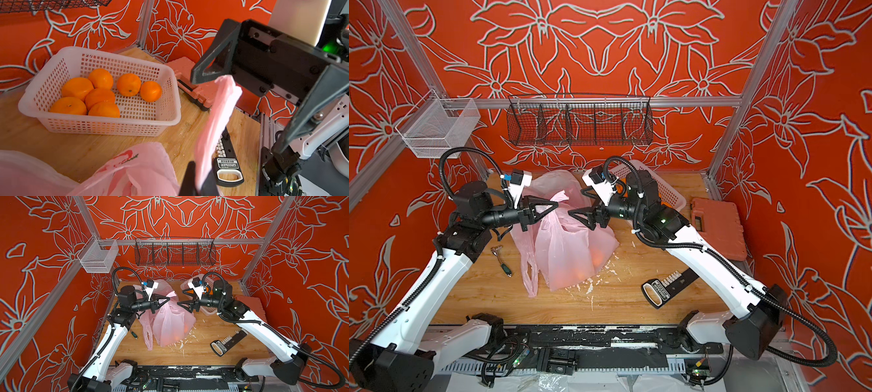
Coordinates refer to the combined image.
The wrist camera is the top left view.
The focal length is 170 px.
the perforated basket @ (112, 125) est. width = 25.3 cm.
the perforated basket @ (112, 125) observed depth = 42.5 cm.
